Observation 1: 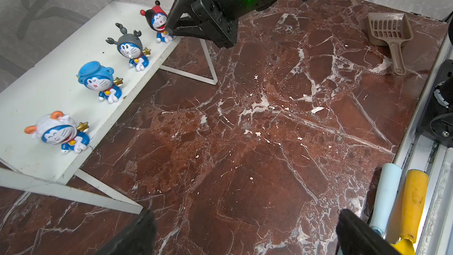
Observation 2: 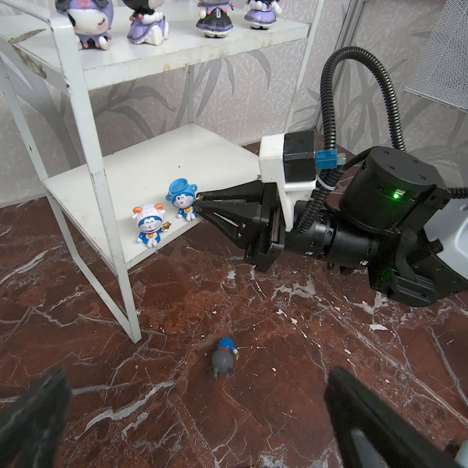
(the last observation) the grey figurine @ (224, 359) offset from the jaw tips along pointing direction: 7.2 inches
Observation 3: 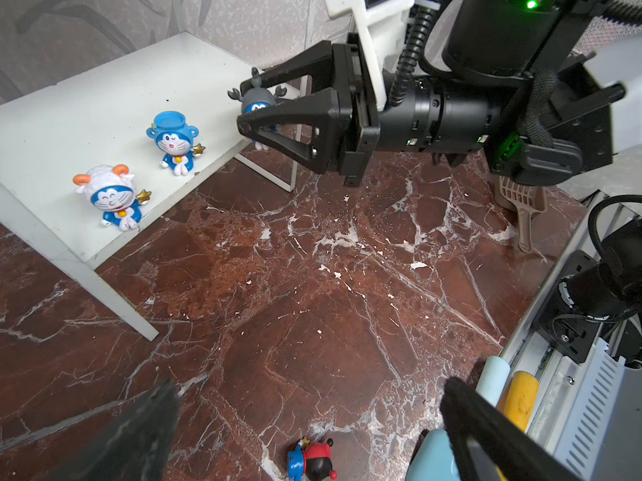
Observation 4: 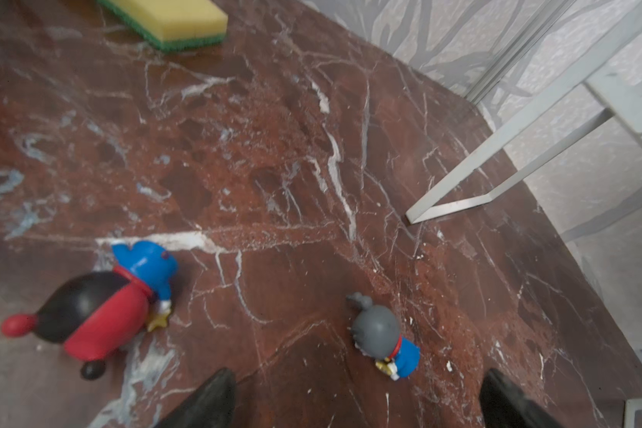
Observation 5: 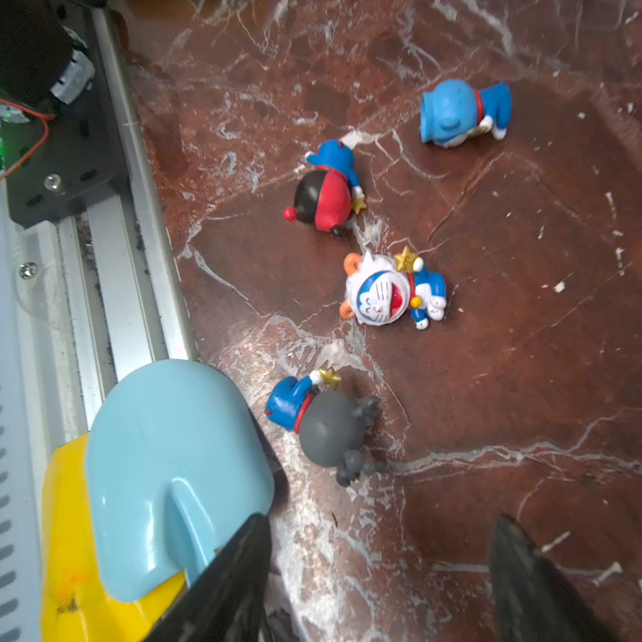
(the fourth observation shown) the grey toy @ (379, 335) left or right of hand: right
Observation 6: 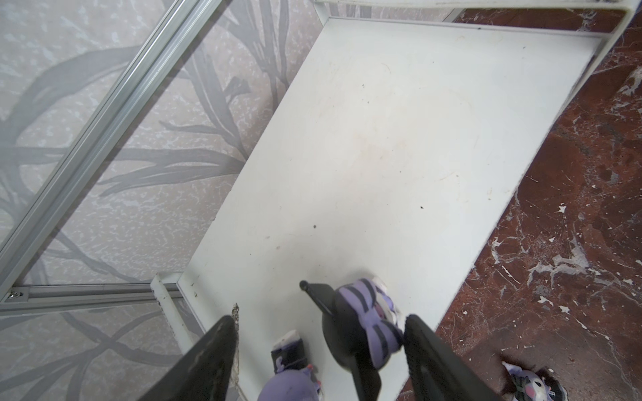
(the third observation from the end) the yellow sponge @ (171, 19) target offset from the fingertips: left by 5.2 inches / up by 5.2 inches / forward by 6.9 inches
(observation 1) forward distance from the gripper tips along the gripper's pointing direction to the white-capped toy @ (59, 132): 3.8 inches
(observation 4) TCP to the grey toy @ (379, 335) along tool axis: 1.8 inches
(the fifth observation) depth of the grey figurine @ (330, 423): 5.8 inches
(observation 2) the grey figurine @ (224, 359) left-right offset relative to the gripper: right by 1.5 inches
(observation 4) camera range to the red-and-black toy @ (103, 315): 3.6 inches
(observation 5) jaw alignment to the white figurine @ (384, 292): right by 0.2 inches / up by 1.1 inches
